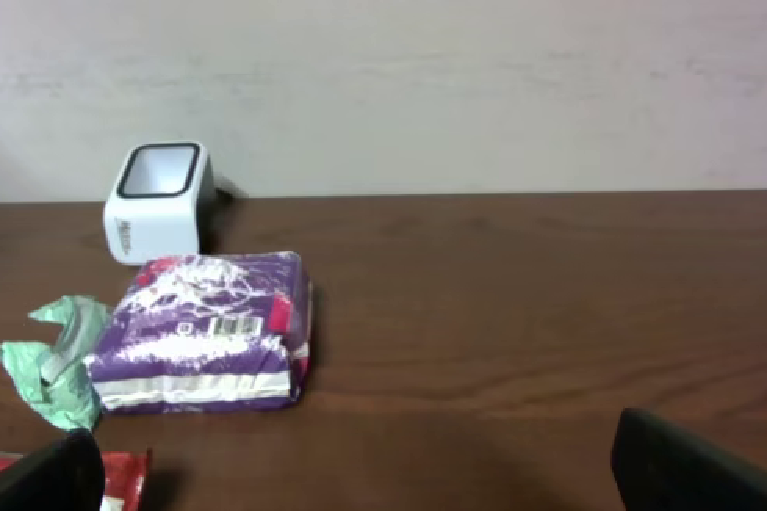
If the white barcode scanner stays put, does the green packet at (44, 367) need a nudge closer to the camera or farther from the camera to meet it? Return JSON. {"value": "farther"}
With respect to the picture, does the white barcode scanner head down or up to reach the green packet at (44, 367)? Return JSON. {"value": "down"}
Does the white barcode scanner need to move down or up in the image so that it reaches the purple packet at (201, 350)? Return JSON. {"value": "down"}
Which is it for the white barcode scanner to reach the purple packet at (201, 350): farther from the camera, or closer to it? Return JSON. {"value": "closer"}
